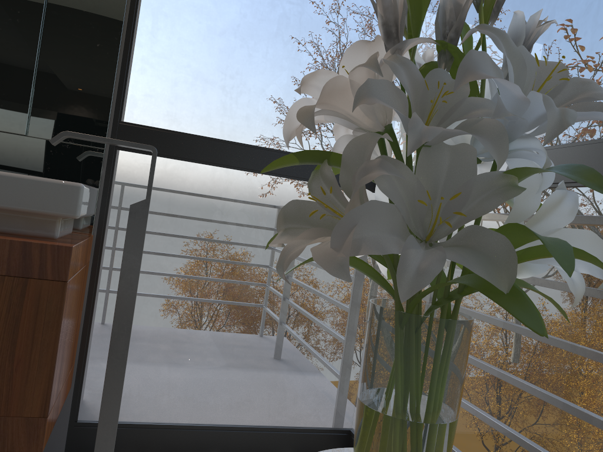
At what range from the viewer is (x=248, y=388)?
263 inches

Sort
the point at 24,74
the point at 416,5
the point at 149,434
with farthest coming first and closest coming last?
the point at 149,434
the point at 24,74
the point at 416,5

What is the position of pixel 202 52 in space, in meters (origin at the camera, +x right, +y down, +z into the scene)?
(-0.79, -1.35, 4.18)

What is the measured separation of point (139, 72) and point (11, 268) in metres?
3.13

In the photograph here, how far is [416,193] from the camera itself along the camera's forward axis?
61 cm

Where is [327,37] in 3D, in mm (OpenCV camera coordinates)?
(216, -1543, 4405)

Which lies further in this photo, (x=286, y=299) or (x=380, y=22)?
(x=286, y=299)

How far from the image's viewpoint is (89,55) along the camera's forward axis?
64.4 inches

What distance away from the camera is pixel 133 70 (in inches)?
153

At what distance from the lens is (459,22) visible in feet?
2.12

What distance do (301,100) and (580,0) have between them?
10.2ft

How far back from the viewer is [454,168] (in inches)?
24.4

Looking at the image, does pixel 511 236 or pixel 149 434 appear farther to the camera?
pixel 149 434

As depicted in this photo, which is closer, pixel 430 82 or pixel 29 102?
pixel 430 82

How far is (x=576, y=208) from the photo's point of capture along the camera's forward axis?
25.7 inches

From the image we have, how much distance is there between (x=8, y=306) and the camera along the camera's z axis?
118 centimetres

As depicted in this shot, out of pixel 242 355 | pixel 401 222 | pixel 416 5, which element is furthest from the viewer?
pixel 242 355

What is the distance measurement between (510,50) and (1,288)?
1130mm

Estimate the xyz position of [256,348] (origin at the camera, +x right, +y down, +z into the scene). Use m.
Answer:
(-0.65, 1.85, 7.55)

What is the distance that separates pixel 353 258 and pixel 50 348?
836 millimetres

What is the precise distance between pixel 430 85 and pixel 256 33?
3973 mm

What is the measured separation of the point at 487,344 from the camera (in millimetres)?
50438

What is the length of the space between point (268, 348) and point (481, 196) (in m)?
6.96
